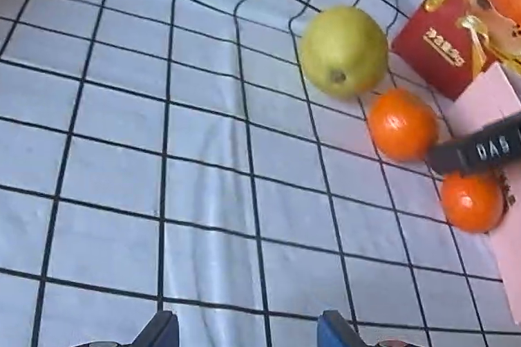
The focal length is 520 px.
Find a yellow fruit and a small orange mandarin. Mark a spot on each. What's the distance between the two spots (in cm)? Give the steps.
Yellow fruit: at (341, 51), depth ≈ 30.6 cm
Small orange mandarin: at (403, 126), depth ≈ 30.9 cm
Offset across the image ≈ 6.0 cm
Depth offset = 30.9 - 30.6 = 0.3 cm
Distance = sqrt(offset across the image^2 + depth offset^2) = sqrt(6.0^2 + 0.3^2) = 6.0 cm
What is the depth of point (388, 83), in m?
0.398
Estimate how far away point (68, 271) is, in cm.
19.1
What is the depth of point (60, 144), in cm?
22.6
